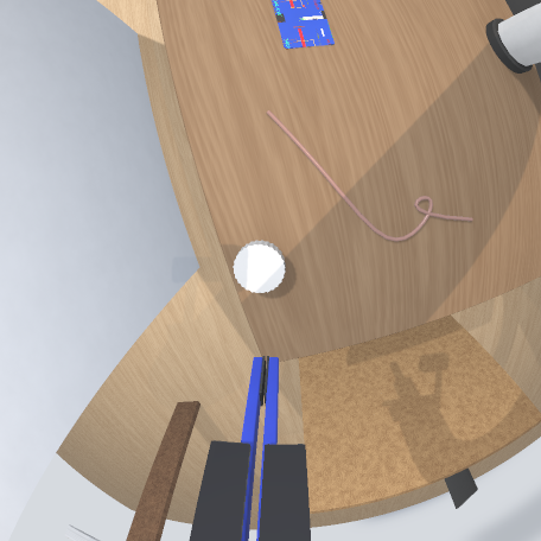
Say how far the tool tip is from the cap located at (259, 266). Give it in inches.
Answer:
About 5.1 inches from the cap located at (259, 266).
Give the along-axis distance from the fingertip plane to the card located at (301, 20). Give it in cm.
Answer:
Around 14.7 centimetres forward.
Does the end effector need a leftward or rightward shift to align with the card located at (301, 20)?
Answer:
It's right for the card located at (301, 20).
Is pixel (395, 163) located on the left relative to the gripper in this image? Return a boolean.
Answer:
False
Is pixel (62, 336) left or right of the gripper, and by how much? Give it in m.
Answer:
From here, 0.364 metres left.
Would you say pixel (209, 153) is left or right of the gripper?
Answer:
Going by the photo, left.
